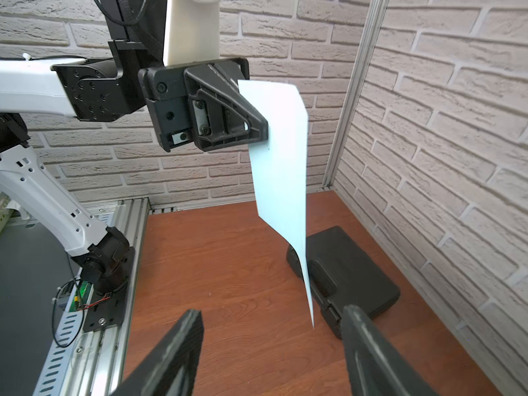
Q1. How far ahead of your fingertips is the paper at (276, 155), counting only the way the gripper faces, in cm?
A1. 10.7 cm.

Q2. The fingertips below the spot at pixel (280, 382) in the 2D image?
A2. No.

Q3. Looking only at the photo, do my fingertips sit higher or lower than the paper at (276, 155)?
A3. Lower.

